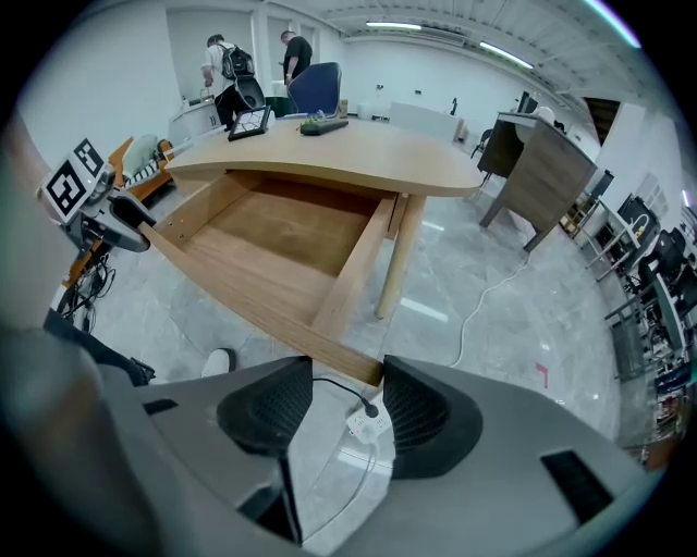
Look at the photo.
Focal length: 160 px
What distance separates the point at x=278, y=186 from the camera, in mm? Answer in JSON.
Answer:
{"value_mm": 329}
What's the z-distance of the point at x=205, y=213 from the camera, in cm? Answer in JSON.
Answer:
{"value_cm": 24.7}
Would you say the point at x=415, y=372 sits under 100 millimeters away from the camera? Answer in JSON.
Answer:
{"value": true}
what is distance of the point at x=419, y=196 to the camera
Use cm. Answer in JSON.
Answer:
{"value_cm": 22.7}
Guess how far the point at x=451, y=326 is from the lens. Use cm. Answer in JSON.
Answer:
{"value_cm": 52.3}
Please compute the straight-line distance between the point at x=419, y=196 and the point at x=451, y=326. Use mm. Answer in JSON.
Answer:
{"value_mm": 507}
